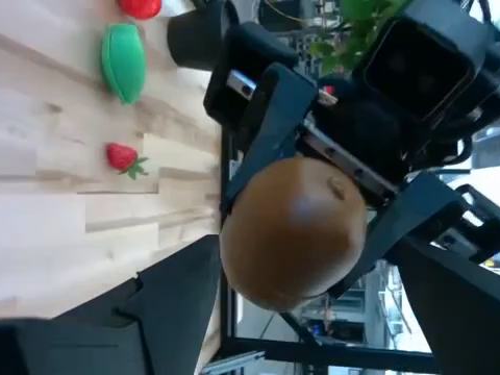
(1) How much do the fingers need to go left or right to get in line with the red strawberry? No need to be exact.
Solution: 8 inches left.
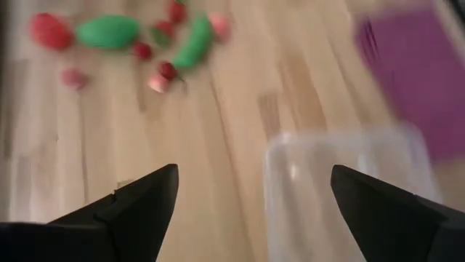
(2) How much do the fingers need to go left or right to get in line with the red ball at (167, 70)? No need to be exact.
Solution: 4 inches left.
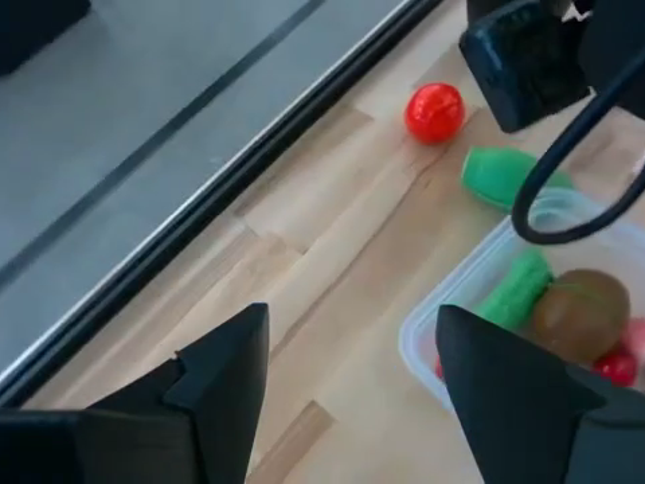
(3) How much do the fingers need to go left or right to get in line with the brown kiwi-like ball? No need to be exact.
Solution: 6 inches right.
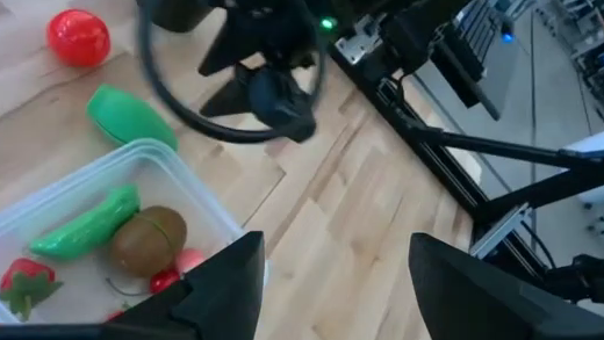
(4) How much do the fingers need to go left or right to get in line with the brown kiwi ball at (146, 243)? No need to be exact.
Solution: 5 inches left.
